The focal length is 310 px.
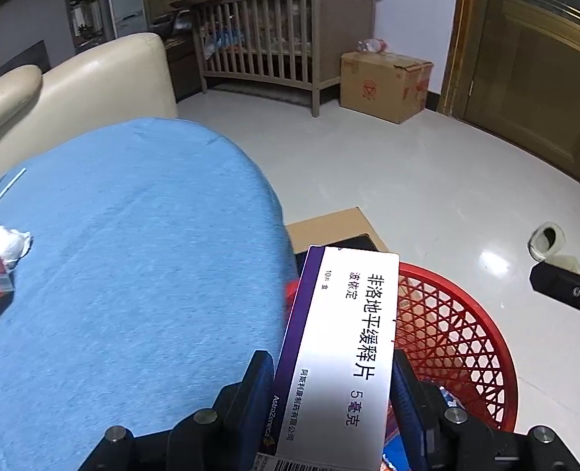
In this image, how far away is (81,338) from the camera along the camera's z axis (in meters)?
0.211

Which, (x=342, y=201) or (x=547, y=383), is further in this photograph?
(x=342, y=201)

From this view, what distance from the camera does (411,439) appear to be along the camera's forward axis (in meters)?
0.067

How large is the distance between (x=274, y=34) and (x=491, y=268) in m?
1.810

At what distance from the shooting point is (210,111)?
7.033 ft

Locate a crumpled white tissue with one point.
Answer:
(10, 244)

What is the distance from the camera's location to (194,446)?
0.059 metres

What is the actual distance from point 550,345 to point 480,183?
89.2 centimetres

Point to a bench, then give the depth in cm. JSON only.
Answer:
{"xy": [137, 246], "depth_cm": 27.9}

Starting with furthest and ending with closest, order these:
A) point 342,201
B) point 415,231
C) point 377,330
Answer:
1. point 342,201
2. point 415,231
3. point 377,330

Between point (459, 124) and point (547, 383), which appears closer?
point (547, 383)

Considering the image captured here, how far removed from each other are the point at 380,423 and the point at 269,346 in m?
0.122

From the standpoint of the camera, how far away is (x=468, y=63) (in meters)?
1.558

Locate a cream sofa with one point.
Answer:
(51, 101)

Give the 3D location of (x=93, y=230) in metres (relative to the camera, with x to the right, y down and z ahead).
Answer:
(-0.231, -0.014, 0.309)

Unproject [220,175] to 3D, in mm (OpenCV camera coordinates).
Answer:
(-80, -70, 346)

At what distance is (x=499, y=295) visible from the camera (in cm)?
86.9

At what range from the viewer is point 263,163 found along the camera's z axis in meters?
1.522

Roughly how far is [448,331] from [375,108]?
1839 millimetres

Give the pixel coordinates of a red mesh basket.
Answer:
(467, 336)

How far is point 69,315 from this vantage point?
0.751 feet
